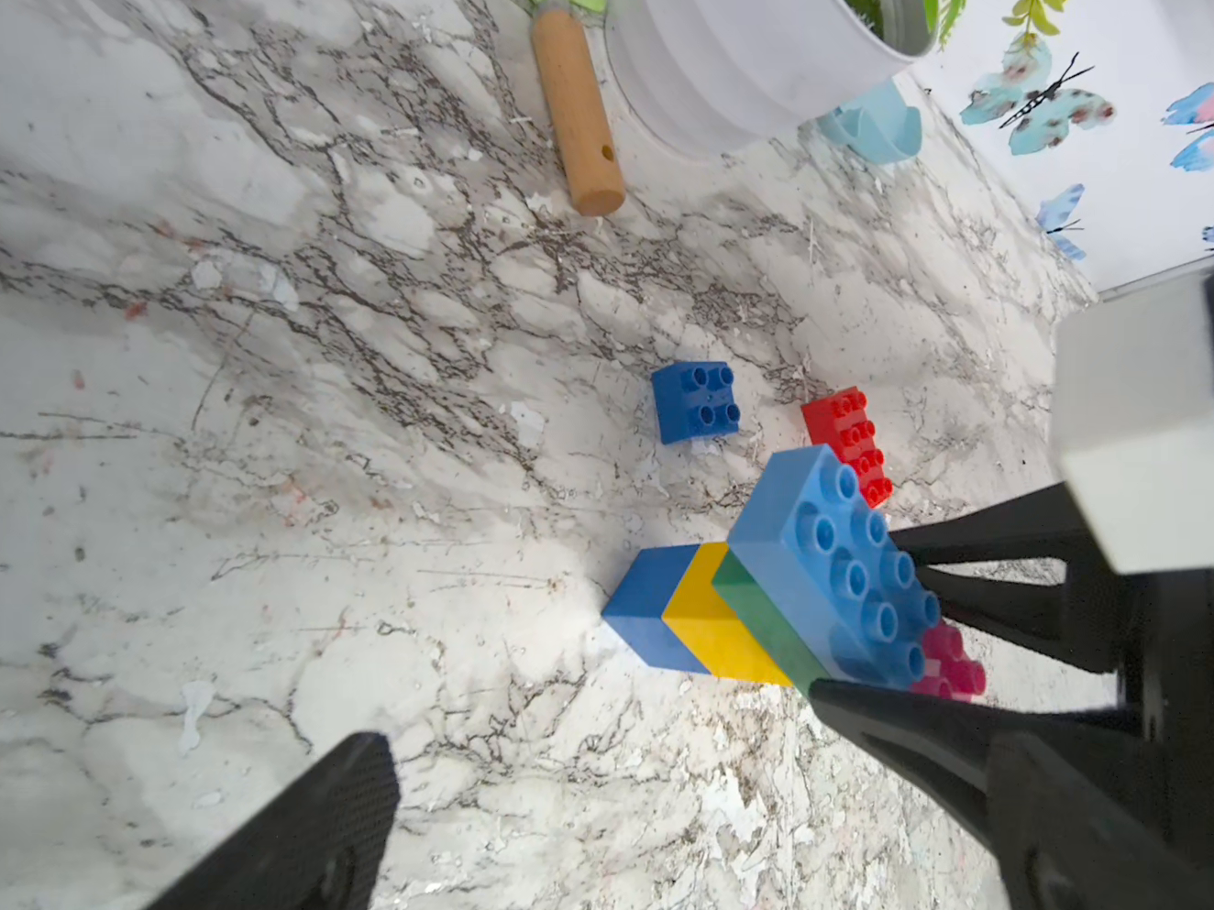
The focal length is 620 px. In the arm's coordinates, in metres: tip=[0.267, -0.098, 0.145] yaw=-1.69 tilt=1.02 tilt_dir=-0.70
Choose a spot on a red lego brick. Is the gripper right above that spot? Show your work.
Red lego brick: pixel (852, 431)
Spot straight below the gripper: (400, 695)
Error right in the image ≈ 0.210 m
Error up in the image ≈ 0.114 m
Image right, in the arm's axes = (cos(yaw), sin(yaw)) = (cos(-1.69), sin(-1.69)) = (-0.119, -0.993)
Image up, in the arm's axes = (-sin(yaw), cos(yaw)) = (0.993, -0.119)
Move = error right × image right + error up × image up = 0.210 × (-0.119, -0.993) + 0.114 × (0.993, -0.119) = (0.088, -0.222) m
Goal = tip + move = (0.267, -0.098) + (0.088, -0.222) = (0.355, -0.320) m
Distance to move = √(0.088² + (-0.222)²) = 0.239 m
Lined up (within 0.02 m)? 0.239 ≥ 0.02, so no
